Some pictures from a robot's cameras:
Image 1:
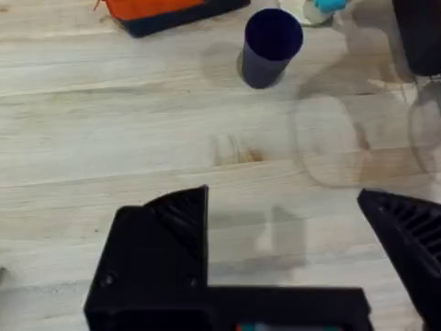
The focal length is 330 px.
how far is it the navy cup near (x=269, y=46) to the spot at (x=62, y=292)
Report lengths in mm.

approximately 457 mm

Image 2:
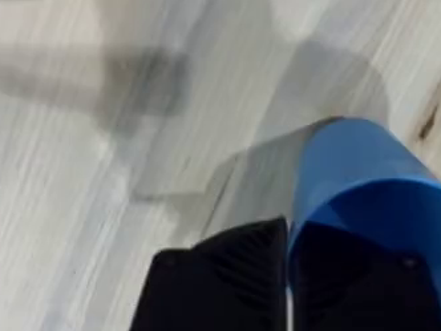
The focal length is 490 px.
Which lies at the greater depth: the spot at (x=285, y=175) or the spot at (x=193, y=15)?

the spot at (x=285, y=175)

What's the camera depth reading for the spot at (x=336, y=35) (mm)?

approximately 250 mm

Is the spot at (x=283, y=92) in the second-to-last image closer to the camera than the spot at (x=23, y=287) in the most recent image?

no

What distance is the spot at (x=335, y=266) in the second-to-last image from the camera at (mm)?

approximately 480 mm

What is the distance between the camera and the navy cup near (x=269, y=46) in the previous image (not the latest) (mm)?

approximately 504 mm

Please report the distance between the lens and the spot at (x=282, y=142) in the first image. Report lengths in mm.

approximately 512 mm

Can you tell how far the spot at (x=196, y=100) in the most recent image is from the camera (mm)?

approximately 248 mm

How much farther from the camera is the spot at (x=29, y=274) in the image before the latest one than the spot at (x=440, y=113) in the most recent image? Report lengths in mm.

170 mm

